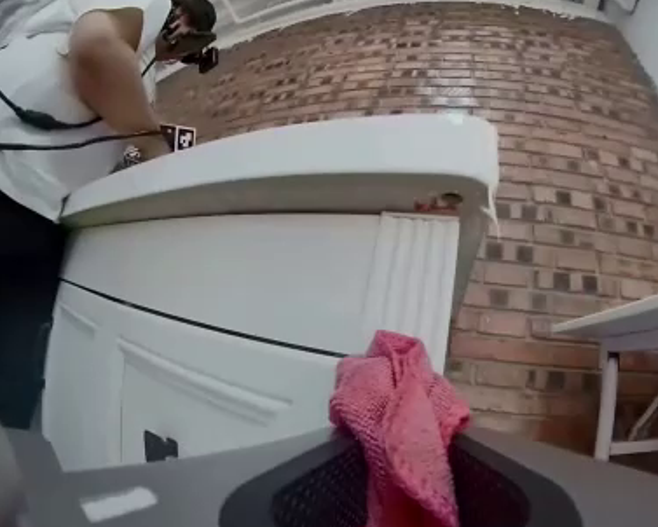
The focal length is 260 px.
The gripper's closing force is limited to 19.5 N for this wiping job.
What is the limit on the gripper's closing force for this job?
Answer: 19.5 N
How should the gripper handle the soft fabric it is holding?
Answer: Pinch it firmly enough that it doesn't slip, and keep loose folds from snagging on nearby edges.
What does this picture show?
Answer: A gripper holds a pink cloth in front of a white cabinet, with a person in a white shirt and a brick surface in the background.
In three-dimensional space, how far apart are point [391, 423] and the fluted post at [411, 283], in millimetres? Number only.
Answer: 105
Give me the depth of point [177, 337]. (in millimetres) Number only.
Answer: 257
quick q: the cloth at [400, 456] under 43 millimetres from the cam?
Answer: No
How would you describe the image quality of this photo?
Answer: Slightly blurry, with wide-angle distortion
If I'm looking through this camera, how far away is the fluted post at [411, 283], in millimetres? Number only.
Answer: 168
